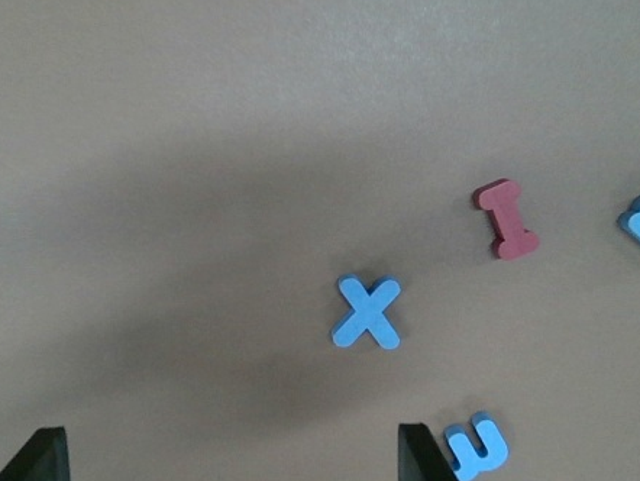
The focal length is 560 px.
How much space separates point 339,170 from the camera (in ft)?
0.779

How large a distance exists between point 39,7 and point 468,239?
0.204m

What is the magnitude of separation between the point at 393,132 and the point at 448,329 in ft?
0.294

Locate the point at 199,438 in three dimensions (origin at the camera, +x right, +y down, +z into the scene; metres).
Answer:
(-0.057, 0.093, 0.260)

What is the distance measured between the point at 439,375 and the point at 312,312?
64 mm

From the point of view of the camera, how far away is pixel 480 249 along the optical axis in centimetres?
24.6

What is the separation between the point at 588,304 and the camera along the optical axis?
0.253m

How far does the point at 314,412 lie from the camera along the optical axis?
25.9cm

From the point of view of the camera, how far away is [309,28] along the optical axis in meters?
0.225

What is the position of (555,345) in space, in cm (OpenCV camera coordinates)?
(10.3, 4.6, 25.6)

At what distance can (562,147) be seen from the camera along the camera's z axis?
0.238 m

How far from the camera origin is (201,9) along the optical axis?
0.728 feet

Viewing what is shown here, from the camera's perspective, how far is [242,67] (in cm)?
22.7

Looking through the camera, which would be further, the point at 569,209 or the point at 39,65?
the point at 569,209

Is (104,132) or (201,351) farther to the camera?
(201,351)

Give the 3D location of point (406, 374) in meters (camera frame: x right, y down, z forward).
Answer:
(0.038, 0.060, 0.257)

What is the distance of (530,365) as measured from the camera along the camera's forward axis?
0.258 meters

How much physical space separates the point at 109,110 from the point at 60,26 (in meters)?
0.039

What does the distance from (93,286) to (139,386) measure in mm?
51

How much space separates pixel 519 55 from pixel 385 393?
0.155m
